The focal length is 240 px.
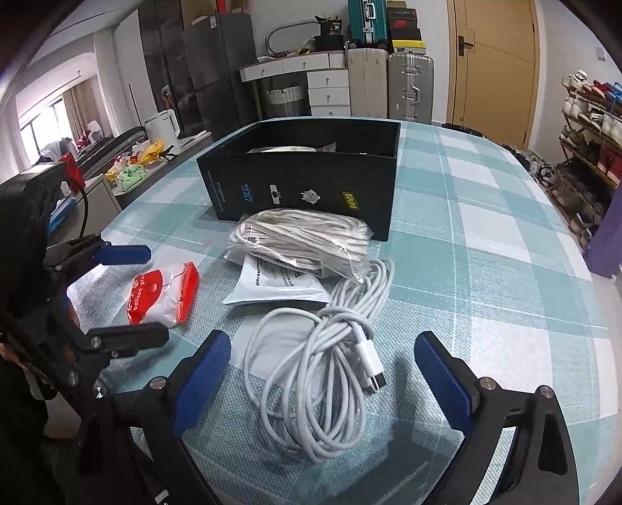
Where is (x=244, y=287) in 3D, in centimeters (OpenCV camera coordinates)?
(-4.7, 1.1, 14.0)

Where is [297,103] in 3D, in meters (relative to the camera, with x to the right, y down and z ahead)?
(-0.215, -1.454, 1.716)

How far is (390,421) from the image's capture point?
0.10 metres

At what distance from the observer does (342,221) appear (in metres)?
0.17

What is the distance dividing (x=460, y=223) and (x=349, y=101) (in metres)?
1.87

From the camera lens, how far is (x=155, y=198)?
1.019 ft

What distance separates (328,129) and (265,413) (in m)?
0.27

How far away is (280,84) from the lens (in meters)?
1.82

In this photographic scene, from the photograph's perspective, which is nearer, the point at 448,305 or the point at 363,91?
the point at 448,305

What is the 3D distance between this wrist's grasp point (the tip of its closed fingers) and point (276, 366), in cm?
3.2

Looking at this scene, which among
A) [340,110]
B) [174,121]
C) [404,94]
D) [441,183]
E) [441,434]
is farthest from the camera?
[340,110]

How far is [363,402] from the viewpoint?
0.351 ft

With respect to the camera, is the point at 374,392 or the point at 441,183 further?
the point at 441,183

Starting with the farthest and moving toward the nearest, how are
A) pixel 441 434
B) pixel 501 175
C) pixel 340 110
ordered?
1. pixel 340 110
2. pixel 501 175
3. pixel 441 434

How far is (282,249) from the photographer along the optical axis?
0.495ft

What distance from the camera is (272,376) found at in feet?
0.39

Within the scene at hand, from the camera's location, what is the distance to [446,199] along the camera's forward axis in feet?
0.76

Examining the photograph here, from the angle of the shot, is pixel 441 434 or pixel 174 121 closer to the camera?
pixel 441 434

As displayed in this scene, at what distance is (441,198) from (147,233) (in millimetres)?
356

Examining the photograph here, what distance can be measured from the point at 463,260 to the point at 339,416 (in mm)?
151

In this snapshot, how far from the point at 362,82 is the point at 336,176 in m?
1.85

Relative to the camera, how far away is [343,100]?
1.56 m

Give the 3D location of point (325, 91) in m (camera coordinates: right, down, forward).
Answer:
(0.021, -1.432, 1.535)

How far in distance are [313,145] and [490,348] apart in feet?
0.89

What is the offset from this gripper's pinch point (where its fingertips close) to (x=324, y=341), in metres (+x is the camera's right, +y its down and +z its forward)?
(0.000, -0.002, -0.019)

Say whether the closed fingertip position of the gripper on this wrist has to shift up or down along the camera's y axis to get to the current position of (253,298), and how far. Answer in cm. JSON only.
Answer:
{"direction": "up", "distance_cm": 1.9}

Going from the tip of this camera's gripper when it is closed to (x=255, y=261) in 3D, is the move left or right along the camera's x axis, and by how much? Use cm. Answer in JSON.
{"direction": "left", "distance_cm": 4.6}
